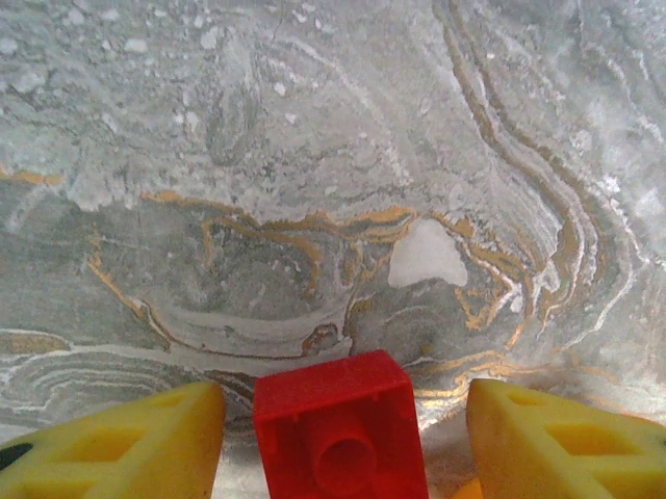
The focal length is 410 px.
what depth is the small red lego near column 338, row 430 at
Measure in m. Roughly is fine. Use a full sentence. In this image, the depth of the small red lego near column 338, row 430 is roughly 0.08m.
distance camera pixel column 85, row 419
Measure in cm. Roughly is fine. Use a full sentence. The camera sees pixel column 85, row 419 at a depth of 7cm.
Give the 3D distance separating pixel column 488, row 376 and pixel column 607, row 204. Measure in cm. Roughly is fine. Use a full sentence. In the real scene, pixel column 488, row 376 and pixel column 607, row 204 are separated by 6cm, point to point.
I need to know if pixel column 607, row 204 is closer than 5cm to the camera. nope
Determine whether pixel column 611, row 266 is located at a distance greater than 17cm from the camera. nope
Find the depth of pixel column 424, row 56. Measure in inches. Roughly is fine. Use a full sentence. From the viewpoint of this photo, pixel column 424, row 56 is 4in away.
